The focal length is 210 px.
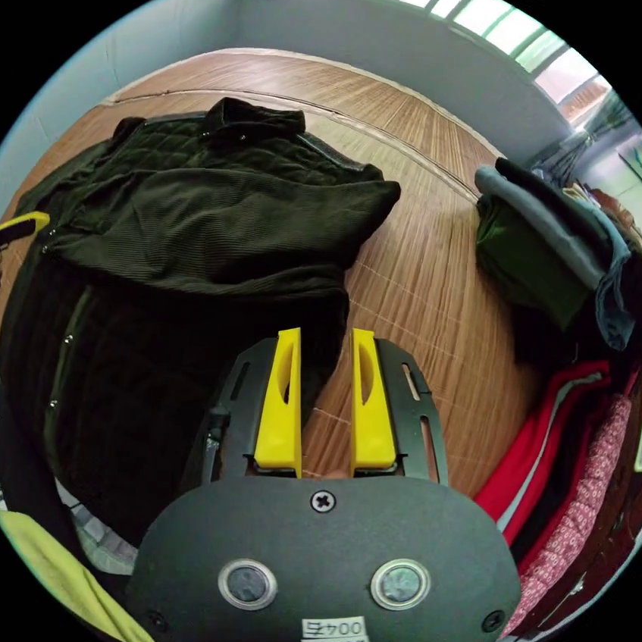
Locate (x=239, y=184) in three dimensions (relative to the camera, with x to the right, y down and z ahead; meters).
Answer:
(-0.108, -0.182, 0.240)

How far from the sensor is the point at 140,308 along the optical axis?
18.4cm

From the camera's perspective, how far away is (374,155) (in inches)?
13.12

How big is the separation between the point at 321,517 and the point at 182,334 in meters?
0.215

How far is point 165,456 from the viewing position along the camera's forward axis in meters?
0.156

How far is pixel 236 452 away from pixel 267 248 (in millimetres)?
199

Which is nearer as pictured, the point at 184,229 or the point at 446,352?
the point at 184,229

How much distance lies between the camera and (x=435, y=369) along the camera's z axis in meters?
0.252

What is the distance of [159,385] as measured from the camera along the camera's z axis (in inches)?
6.86

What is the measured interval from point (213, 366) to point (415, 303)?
26.0cm

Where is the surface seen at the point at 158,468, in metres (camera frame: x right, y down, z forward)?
(-0.179, 0.151, 0.150)

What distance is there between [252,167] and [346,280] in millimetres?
218

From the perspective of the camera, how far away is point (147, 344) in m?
0.179

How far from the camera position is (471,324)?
28.5cm

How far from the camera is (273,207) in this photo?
0.793ft

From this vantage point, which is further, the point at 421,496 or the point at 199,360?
the point at 199,360

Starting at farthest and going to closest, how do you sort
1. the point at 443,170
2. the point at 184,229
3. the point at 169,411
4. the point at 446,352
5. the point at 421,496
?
1. the point at 443,170
2. the point at 446,352
3. the point at 184,229
4. the point at 169,411
5. the point at 421,496

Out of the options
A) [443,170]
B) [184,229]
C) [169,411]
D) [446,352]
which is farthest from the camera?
[443,170]

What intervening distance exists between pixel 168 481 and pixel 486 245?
0.571m

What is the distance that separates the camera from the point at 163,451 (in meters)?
0.157

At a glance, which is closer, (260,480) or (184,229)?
(260,480)

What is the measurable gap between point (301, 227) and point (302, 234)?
16mm

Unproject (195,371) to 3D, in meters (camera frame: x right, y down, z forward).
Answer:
(-0.127, 0.048, 0.188)
